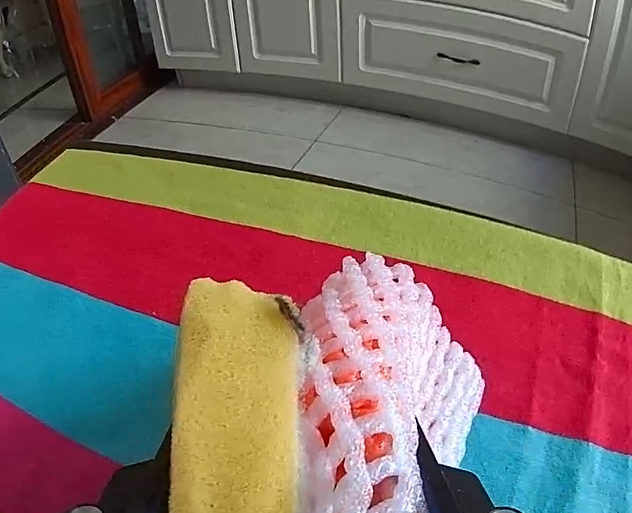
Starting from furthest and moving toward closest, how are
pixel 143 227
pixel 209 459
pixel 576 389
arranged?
pixel 143 227 → pixel 576 389 → pixel 209 459

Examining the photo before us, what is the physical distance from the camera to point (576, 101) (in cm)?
123.1

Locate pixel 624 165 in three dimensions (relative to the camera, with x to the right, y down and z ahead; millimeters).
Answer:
(980, -315, 1295)

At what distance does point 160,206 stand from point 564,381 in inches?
8.72

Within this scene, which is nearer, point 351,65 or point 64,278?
point 64,278

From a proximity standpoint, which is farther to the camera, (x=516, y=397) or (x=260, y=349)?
(x=516, y=397)

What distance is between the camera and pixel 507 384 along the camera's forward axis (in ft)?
0.57

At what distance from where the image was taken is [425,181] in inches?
51.73

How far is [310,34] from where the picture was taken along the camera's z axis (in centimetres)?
144.9

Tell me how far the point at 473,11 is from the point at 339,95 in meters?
0.56

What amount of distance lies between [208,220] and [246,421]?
0.565 feet

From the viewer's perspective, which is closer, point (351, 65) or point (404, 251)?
point (404, 251)

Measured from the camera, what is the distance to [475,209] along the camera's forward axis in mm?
1227

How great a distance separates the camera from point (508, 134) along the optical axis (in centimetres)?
142.5

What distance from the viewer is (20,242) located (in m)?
0.25

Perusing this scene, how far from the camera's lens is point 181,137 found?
1.55m

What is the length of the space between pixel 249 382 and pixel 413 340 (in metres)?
0.05

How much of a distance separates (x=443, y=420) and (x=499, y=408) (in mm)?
60

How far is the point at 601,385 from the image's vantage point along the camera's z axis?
0.17 metres

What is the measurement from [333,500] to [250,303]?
1.82 inches

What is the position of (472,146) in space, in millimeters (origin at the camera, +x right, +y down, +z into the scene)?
(491, -351, 1438)

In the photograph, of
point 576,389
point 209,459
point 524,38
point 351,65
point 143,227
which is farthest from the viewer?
point 351,65

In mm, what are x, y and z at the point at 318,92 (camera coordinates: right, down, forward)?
(13, -569, 1609)
